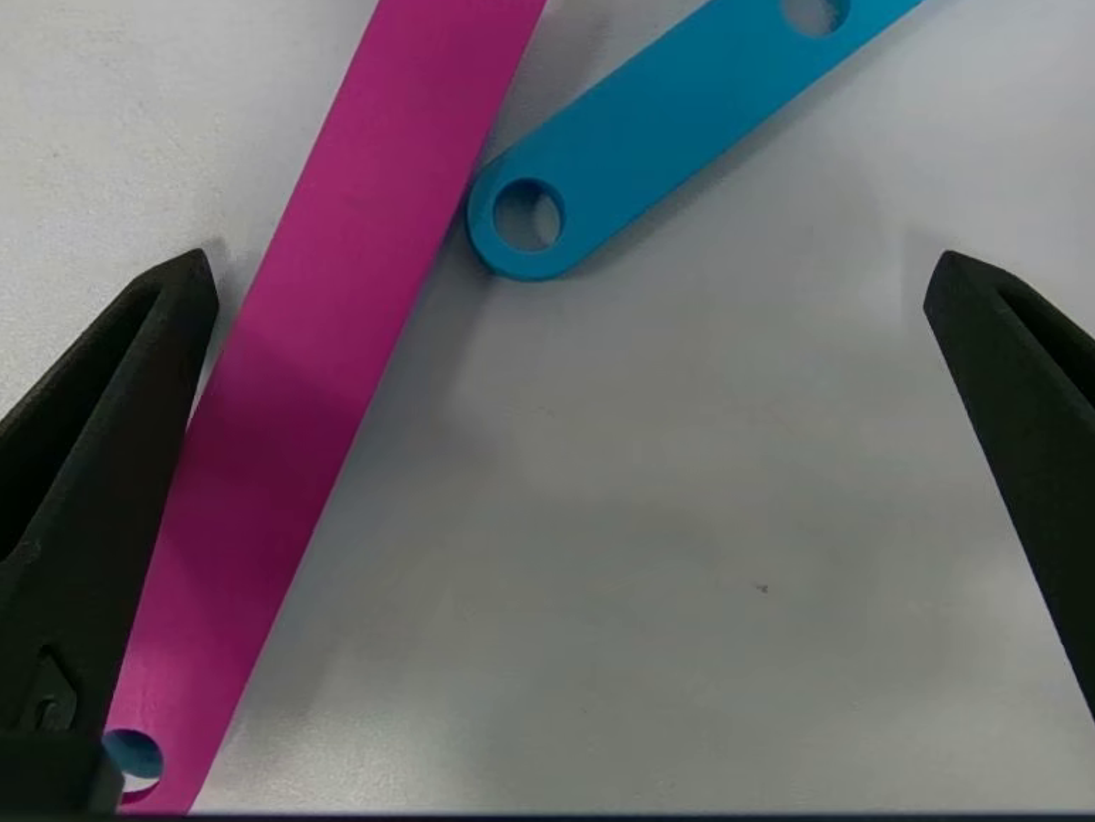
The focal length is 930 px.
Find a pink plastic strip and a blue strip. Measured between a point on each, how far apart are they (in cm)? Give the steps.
Pink plastic strip: pixel (378, 190), depth ≈ 11.7 cm
Blue strip: pixel (725, 70), depth ≈ 12.9 cm
Gap in the image plane ≈ 5.0 cm
Depth gap = 12.9 − 11.7 = 1.2 cm
Total distance = √(gap in the image plane² + depth gap²) = √(5.0² + 1.2²) = 5.1 cm
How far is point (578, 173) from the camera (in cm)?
12.7
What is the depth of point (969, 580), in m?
0.14
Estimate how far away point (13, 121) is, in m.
0.13
